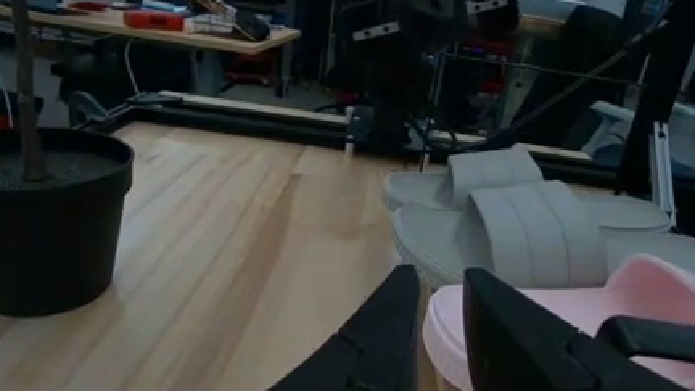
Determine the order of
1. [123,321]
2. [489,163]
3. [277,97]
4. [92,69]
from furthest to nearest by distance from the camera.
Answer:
[277,97]
[92,69]
[489,163]
[123,321]

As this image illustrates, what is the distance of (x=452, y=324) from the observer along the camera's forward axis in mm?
269

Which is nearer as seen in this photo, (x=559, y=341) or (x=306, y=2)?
(x=559, y=341)

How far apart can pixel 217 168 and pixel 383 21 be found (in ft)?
0.858

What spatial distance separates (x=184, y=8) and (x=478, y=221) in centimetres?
259.6

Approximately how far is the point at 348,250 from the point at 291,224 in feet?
0.234

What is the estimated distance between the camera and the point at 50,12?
2179 millimetres

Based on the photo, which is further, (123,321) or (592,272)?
(123,321)

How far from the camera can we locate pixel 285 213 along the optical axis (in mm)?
550

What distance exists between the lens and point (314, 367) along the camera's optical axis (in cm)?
6.5

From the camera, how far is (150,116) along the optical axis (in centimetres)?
78.4

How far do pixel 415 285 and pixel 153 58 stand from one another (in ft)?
8.503

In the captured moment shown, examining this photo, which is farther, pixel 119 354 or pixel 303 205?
pixel 303 205

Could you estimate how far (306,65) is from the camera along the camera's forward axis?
5123mm

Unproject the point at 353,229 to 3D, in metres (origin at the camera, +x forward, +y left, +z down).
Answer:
(0.530, -0.007, 0.034)

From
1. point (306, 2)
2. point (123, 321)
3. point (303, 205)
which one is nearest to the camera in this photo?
point (123, 321)

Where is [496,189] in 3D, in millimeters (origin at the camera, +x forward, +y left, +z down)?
(390, -114, -5)

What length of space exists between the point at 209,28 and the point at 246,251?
198.2cm

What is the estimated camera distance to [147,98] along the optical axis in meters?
0.814

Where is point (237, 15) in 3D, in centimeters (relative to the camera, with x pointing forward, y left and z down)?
(229.7, 46.8, -77.3)

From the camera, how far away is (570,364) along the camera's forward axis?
6.3 cm

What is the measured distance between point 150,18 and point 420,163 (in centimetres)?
175.6

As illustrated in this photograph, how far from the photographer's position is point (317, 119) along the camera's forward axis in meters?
0.815
